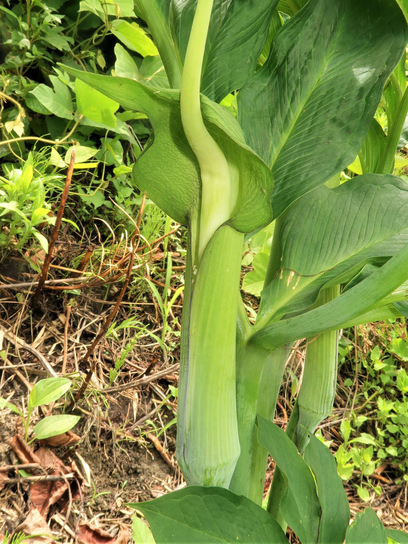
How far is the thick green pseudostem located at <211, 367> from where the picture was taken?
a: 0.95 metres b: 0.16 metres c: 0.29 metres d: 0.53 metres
b

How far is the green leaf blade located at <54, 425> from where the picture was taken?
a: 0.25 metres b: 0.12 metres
a

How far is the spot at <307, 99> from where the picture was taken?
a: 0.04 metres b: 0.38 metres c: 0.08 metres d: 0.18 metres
d

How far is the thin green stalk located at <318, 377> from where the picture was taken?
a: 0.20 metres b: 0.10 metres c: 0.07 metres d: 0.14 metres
a

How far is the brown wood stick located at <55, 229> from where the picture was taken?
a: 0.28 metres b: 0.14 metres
a

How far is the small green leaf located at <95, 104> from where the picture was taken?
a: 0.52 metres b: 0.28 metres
b

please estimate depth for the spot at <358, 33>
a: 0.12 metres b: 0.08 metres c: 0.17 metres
c

